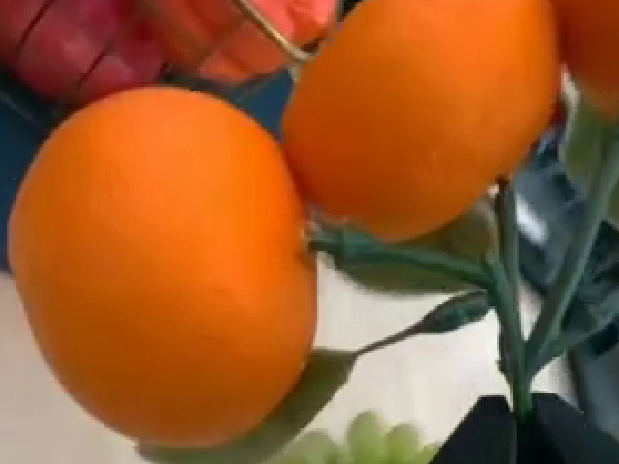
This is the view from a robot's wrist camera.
Input: How far from the camera would you say the spot at pixel (x=25, y=132) is? (Unit: mm) No need to be exact. Reply in plain English.
Output: The depth of the spot at pixel (x=25, y=132) is 341 mm.
Input: How far from the camera would you say the spot at pixel (x=196, y=418) is? (Unit: mm) No need to be exact. Reply in plain English.
Output: The depth of the spot at pixel (x=196, y=418) is 92 mm.
Input: How far from the camera would you say the spot at pixel (x=211, y=27) is? (Unit: mm) No need to be exact. Reply in plain English.
Output: The depth of the spot at pixel (x=211, y=27) is 294 mm.
Input: How far from the camera would you say the spot at pixel (x=147, y=229) is? (Unit: mm) No need to be exact. Reply in plain English.
Output: The depth of the spot at pixel (x=147, y=229) is 82 mm.
Input: How far from the camera would you say the spot at pixel (x=125, y=3) is? (Unit: mm) No need to be exact. Reply in plain English.
Output: The depth of the spot at pixel (x=125, y=3) is 313 mm.
Input: How far from the camera would you say the spot at pixel (x=420, y=3) is? (Unit: mm) No need to be exact. Reply in plain English.
Output: The depth of the spot at pixel (x=420, y=3) is 88 mm.
Input: distance camera the spot at pixel (x=305, y=56)
(Unit: mm) No need to be exact. Reply in plain English.
Output: Along the camera's viewing axis, the spot at pixel (x=305, y=56) is 294 mm out.
Input: Roughly how far is the spot at pixel (x=196, y=418) from the spot at pixel (x=420, y=3) in the actual scene? (Unit: mm) No need to be exact. Reply in plain English.
Output: A straight line from the spot at pixel (x=196, y=418) to the spot at pixel (x=420, y=3) would be 58 mm long.
